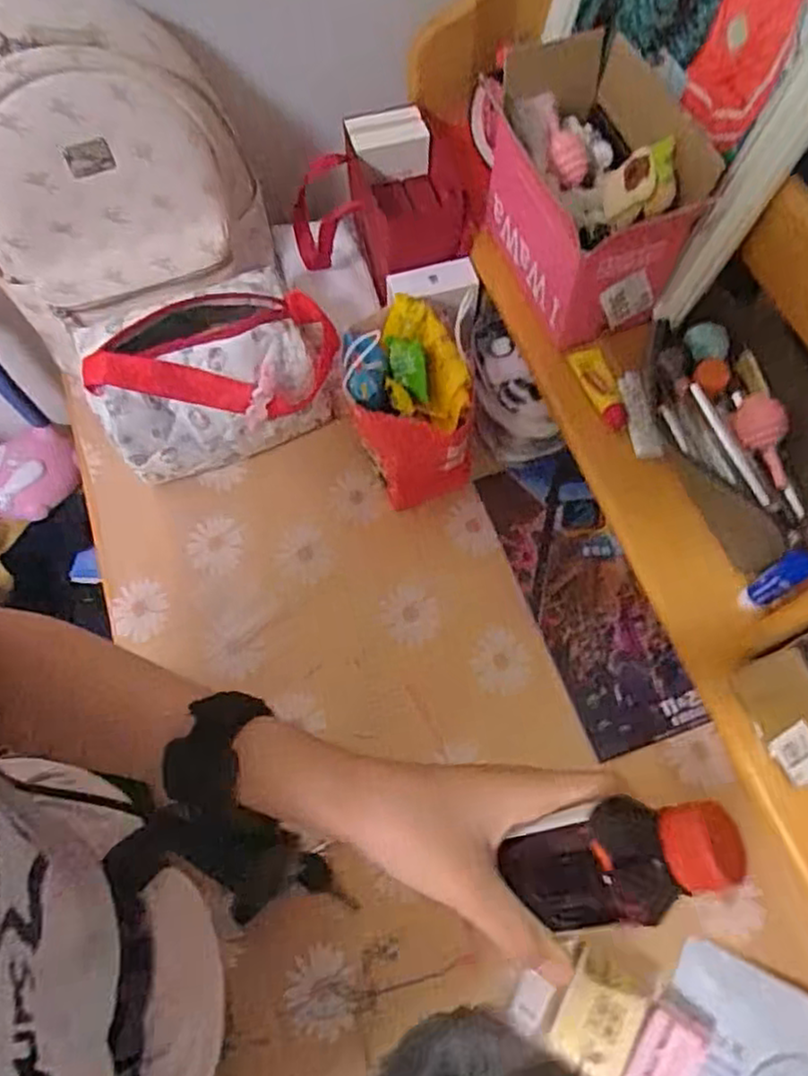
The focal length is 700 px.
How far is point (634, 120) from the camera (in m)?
0.50
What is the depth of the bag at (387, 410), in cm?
63.2
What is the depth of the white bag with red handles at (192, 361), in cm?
65.3
